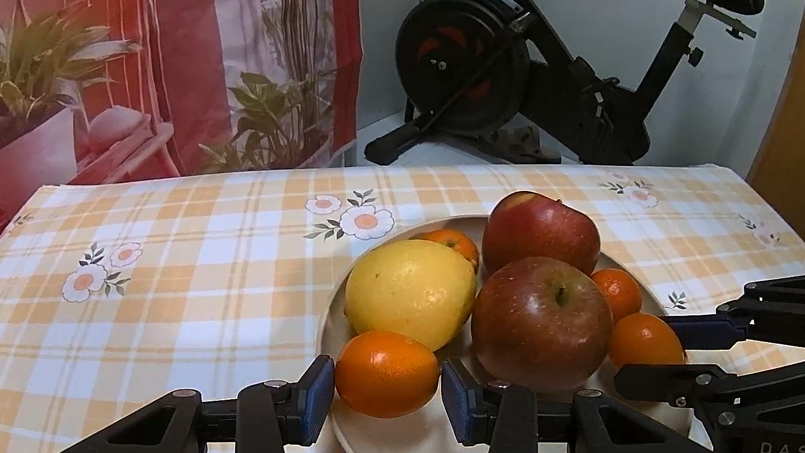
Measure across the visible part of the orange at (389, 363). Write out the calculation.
True size ≈ 3.2 cm
Edges: (378, 417), (396, 332)
Size in the image = √((396 - 378)² + (417 - 332)²) = 87 px
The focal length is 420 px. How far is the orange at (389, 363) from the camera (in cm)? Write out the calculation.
Distance from the camera = focal length · true size / size in the image = 420 · 3.2 / 87 = 15.4 cm
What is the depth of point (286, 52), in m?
0.65
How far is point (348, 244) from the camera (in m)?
0.28
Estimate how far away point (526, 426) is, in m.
0.08
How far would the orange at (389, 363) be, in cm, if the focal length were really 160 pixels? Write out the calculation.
Distance from the camera = focal length · true size / size in the image = 160 · 3.2 / 87 = 5.9 cm
